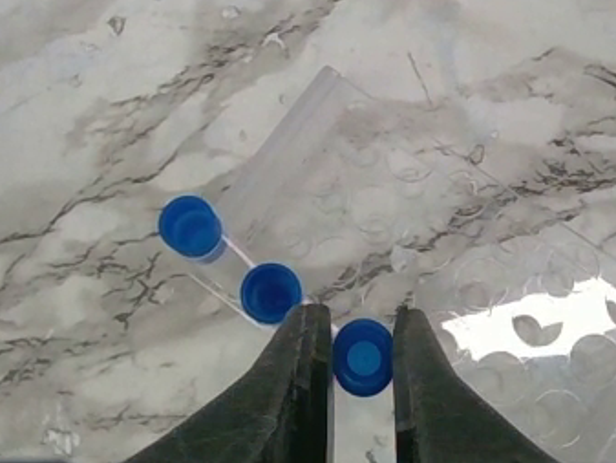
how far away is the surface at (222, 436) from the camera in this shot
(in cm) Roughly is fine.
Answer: 9
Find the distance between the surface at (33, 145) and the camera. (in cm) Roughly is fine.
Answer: 29
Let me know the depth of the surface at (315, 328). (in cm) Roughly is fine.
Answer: 13
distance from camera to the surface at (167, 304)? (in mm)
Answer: 266
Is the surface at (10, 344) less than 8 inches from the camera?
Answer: no
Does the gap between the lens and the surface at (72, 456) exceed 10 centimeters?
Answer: yes
